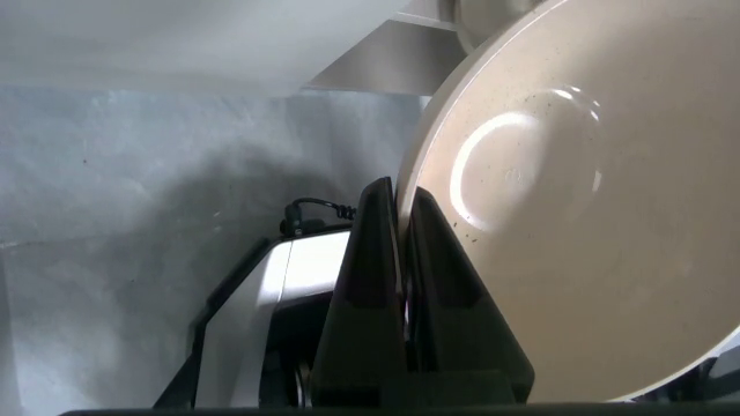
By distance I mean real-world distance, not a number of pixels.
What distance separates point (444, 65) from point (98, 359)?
33.59 inches

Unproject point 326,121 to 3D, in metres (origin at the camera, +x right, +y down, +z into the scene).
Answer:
(-0.089, -0.193, 0.805)

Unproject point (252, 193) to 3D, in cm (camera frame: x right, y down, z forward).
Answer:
(-22.9, -3.7, 74.7)

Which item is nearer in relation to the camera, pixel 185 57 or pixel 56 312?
pixel 185 57

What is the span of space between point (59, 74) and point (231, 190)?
305mm

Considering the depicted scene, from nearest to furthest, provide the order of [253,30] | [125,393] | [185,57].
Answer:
[253,30] < [185,57] < [125,393]

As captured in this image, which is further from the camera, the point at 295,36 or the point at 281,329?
the point at 281,329

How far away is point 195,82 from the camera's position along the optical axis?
0.60 meters

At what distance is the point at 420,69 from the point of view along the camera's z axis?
75.5 centimetres

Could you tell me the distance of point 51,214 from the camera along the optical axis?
1.955 feet

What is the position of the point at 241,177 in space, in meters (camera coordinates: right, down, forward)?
(-0.247, -0.068, 0.733)

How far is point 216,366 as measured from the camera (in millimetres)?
518

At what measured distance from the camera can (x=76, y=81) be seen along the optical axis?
0.55 m

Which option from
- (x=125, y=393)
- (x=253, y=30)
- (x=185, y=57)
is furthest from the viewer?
(x=125, y=393)

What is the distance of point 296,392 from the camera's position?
0.59m

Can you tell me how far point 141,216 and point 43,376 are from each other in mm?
298

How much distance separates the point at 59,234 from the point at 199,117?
29.4 centimetres

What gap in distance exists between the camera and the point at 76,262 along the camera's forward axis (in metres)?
0.62

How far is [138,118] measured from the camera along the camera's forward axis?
640 millimetres

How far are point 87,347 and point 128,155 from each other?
0.34m

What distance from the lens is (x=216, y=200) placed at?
71.6 centimetres

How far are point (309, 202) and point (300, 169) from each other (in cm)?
7.3

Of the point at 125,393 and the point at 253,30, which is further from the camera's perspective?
the point at 125,393
